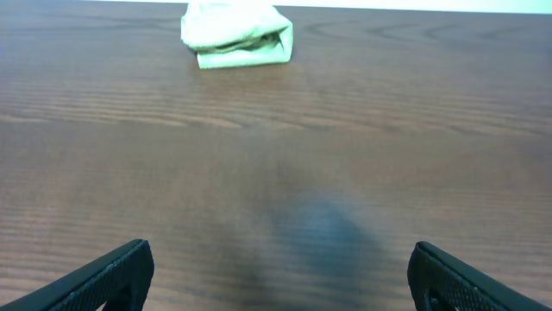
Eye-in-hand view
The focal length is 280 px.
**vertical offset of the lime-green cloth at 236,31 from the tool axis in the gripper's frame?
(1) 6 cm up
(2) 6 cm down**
1

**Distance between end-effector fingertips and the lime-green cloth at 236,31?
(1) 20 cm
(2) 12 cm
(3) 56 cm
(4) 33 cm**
4

